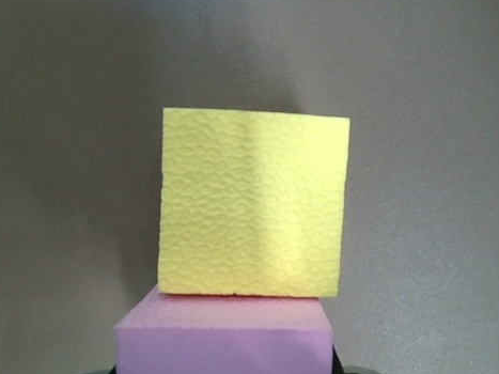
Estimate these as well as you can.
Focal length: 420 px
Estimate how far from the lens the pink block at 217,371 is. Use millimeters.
~107 millimeters
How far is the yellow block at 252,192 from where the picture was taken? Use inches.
~5.4 inches
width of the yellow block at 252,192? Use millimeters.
~59 millimeters
